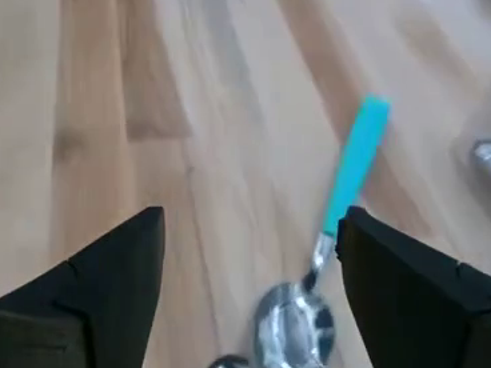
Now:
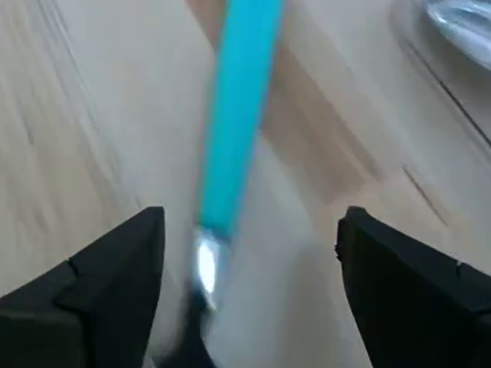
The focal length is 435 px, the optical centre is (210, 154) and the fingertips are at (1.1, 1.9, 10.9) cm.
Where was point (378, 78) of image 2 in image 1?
[438, 184]
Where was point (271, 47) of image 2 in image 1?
[374, 151]
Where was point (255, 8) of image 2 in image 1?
[368, 132]
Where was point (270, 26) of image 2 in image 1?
[376, 139]
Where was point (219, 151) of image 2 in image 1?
[338, 200]
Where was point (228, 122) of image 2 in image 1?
[345, 187]
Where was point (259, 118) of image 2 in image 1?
[361, 187]
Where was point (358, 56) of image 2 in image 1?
[428, 171]
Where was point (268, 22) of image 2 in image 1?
[375, 137]
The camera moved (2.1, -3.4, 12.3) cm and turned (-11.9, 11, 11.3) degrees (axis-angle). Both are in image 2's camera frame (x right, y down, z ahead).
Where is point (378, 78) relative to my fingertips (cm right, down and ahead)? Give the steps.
Same point in image 1: (438, 184)
Lens distortion: small
Without the rotation = (438, 184) rotated by (11.9, -11, -11.3) degrees = (336, 60)
Parallax in x = 336 - 378 = -42 px
Pixels from centre = 336 - 210 = 126 px
Depth = (focal length × move right - pixels from centre × move ahead) / parallax = (435 × 2.1 - 126 × 12.3) / (-42) = (913.5 - 1549.8) / (-42) = -636.3 / (-42) = 15.1 cm
Right of the camera = (x - centre x) × depth / focal length = (378 - 210) × 15.1 / 435 = 5.8 cm
Down from the camera = (y - centre y) × depth / focal length = (78 - 154) × 15.1 / 435 = -2.6 cm
From the fingertips = (right, down, depth) - fingertips = (5.8, -2.6, 15.1) - (1.1, 1.9, 10.9) = (4.7, -4.5, 4.2) cm
Would the fingertips close on that exact spot? no
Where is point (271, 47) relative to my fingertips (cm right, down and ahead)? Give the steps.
Same point in image 1: (374, 151)
Lens distortion: small
Without the rotation = (374, 151) rotated by (11.9, -11, -11.3) degrees = (275, 38)
Parallax in y = 38 - 47 = -9 px, too small to triangulate
Estimated depth ≈ 13.9 cm
Right of the camera = (x - centre x) × depth / focal length = (271 - 210) × 13.9 / 435 = 1.9 cm
Down from the camera = (y - centre y) × depth / focal length = (47 - 154) × 13.9 / 435 = -3.4 cm
From the fingertips = (right, down, depth) - fingertips = (1.9, -3.4, 13.9) - (1.1, 1.9, 10.9) = (0.8, -5.3, 3.0) cm
Would the fingertips close on that exact spot? no
